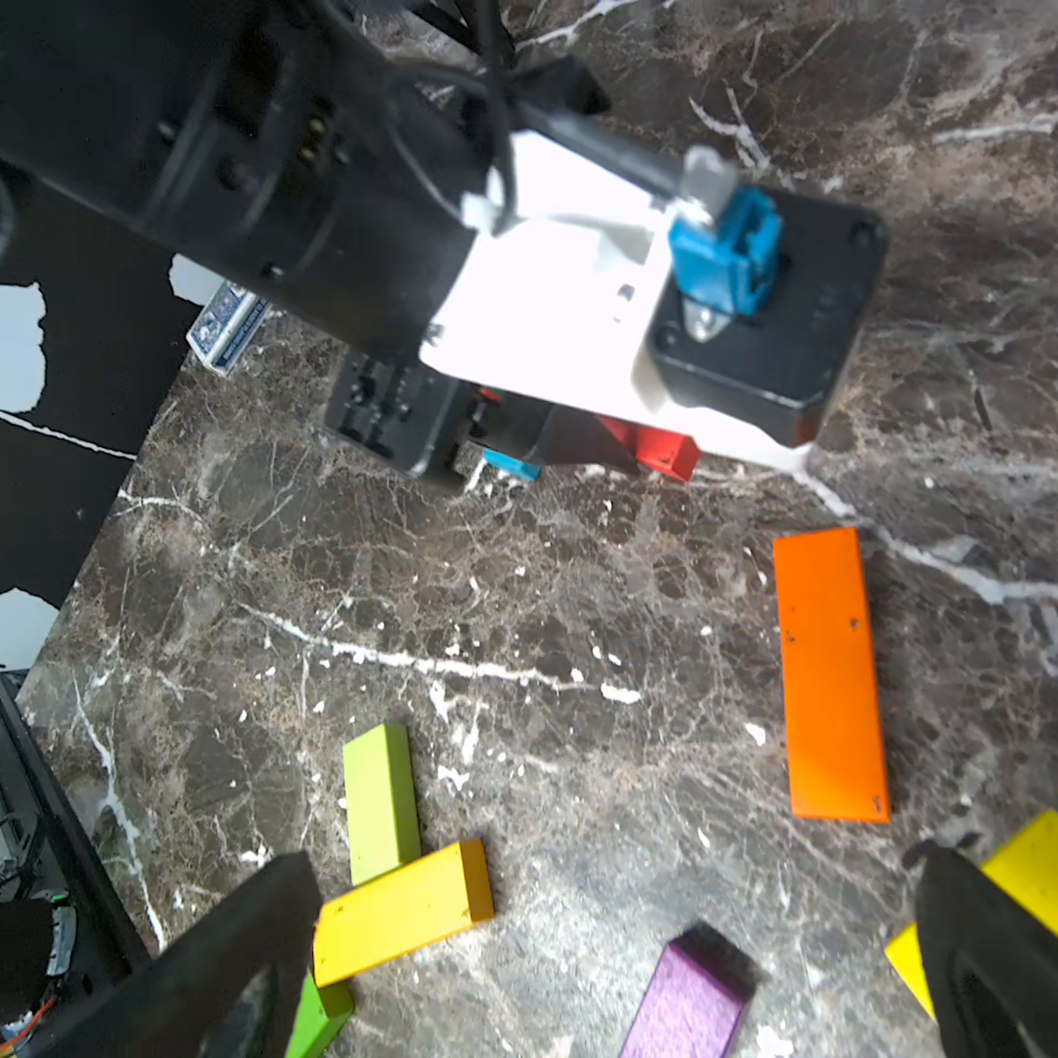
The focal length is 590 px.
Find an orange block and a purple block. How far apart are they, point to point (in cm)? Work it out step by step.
Orange block: pixel (828, 674), depth ≈ 19.8 cm
Purple block: pixel (686, 1004), depth ≈ 18.9 cm
Gap in the image plane ≈ 10.8 cm
Depth gap = 19.8 - 18.9 = 0.9 cm
Total distance = sqrt(gap in the image plane^2 + depth gap^2) = sqrt(10.8^2 + 0.9^2) = 10.8 cm
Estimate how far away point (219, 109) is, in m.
0.104
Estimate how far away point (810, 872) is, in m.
0.196
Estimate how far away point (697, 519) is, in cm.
25.3
